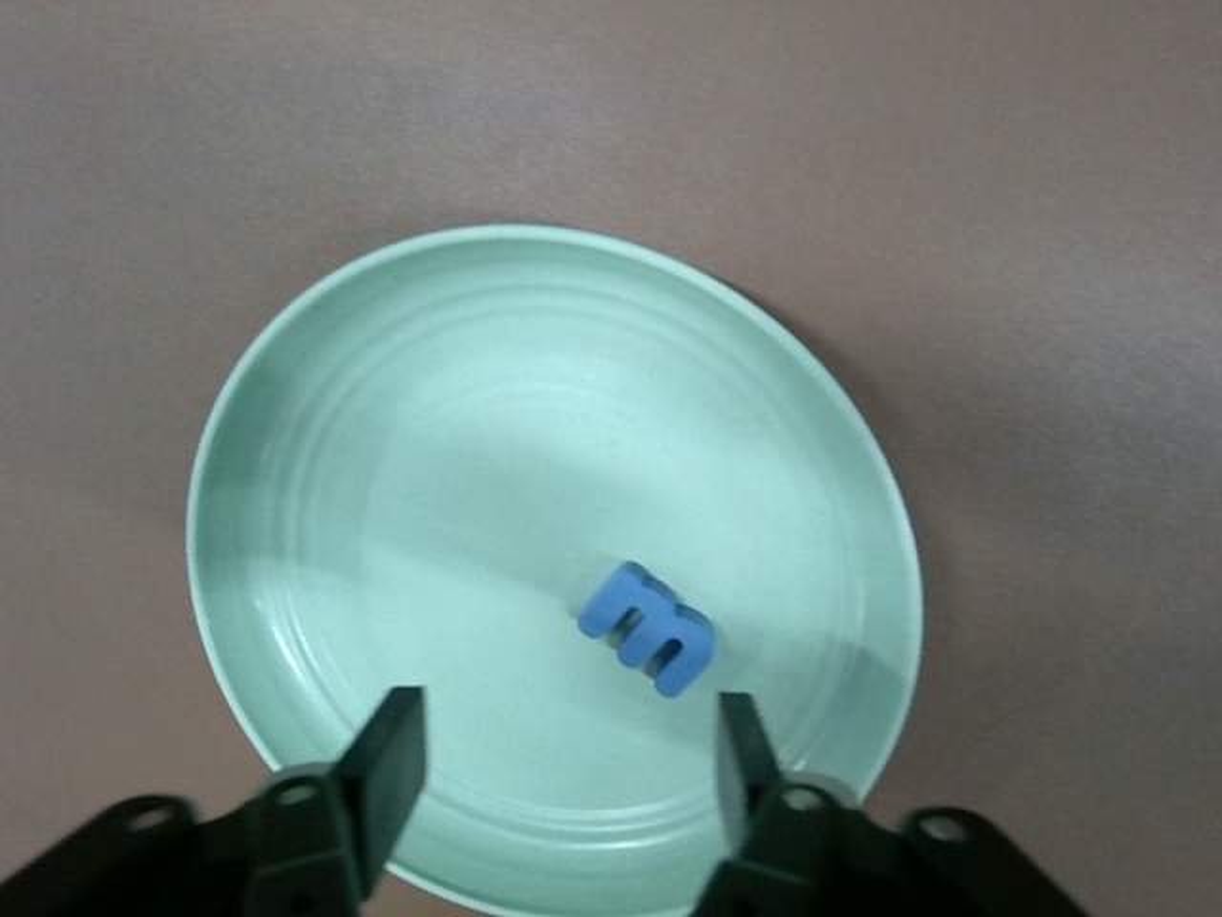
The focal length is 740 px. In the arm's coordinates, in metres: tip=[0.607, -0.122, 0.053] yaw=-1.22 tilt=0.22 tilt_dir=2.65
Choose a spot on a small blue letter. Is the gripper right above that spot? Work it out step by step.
Small blue letter: at (646, 625)
Going straight down, the gripper lands at: (608, 645)
Offset right in the picture ≈ 0.012 m
Offset up in the picture ≈ 0.009 m
Picture right, in the arm's axes = (cos(yaw), sin(yaw)) = (cos(-1.22), sin(-1.22)) = (0.344, -0.939)
Picture up, in the arm's axes = (-sin(yaw), cos(yaw)) = (0.939, 0.344)
Move = offset right × picture right + offset up × picture up = 0.012 × (0.344, -0.939) + 0.009 × (0.939, 0.344) = (0.013, -0.008) m
Target = tip + move = (0.607, -0.122) + (0.013, -0.008) = (0.620, -0.130) m
Distance to move = √(0.013² + (-0.008)²) = 0.015 m
Lined up (within 0.02 m)? 0.015 < 0.02, so yes
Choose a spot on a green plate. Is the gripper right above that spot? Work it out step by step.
Green plate: at (380, 381)
Going straight down, the gripper lands at: (608, 645)
Offset right in the picture ≈ -0.064 m
Offset up in the picture ≈ 0.076 m
Picture right, in the arm's axes = (cos(yaw), sin(yaw)) = (cos(-1.22), sin(-1.22)) = (0.344, -0.939)
Picture up, in the arm's axes = (-sin(yaw), cos(yaw)) = (0.939, 0.344)
Move = offset right × picture right + offset up × picture up = -0.064 × (0.344, -0.939) + 0.076 × (0.939, 0.344) = (0.049, 0.086) m
Target = tip + move = (0.607, -0.122) + (0.049, 0.086) = (0.656, -0.036) m
Distance to move = √(0.049² + 0.086²) = 0.099 m
Lined up (within 0.02 m)? 0.099 ≥ 0.02, so no
